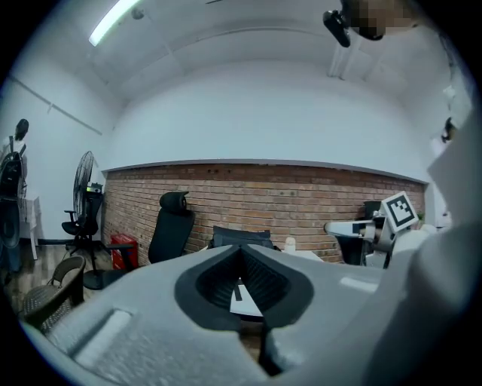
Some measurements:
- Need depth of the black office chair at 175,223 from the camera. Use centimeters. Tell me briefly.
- 77.2 centimeters or so.
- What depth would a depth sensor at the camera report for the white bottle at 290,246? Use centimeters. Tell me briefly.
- Around 63.9 centimeters.
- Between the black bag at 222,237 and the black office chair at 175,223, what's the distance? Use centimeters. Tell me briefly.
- About 47.0 centimeters apart.
